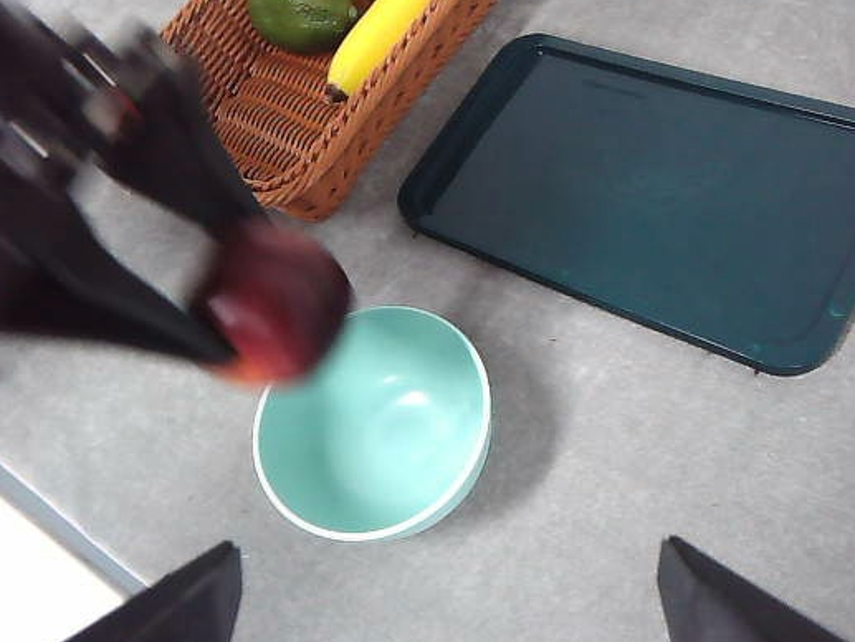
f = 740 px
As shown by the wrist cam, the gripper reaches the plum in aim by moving up.
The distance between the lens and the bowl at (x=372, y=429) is 39.6 cm.
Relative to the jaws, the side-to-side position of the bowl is 4.1 cm left.
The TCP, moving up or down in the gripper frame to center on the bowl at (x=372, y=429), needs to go 9.3 cm down.
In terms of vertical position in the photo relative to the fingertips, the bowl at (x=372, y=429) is further up.
